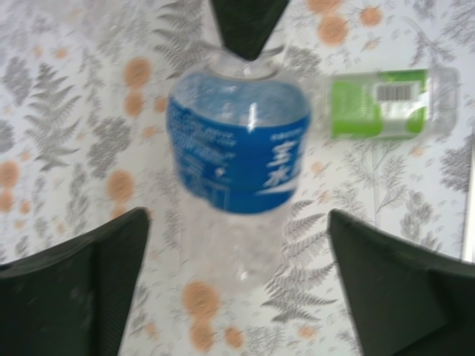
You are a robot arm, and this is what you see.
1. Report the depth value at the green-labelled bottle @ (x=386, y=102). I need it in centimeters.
23.8
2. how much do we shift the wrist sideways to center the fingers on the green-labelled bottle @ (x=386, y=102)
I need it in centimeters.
right 12.2
